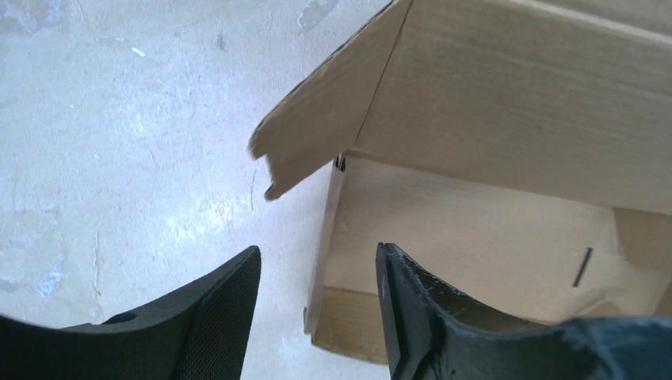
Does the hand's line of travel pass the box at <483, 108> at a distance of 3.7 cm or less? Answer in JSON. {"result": false}
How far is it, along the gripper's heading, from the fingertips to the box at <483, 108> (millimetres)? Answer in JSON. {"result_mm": 19}
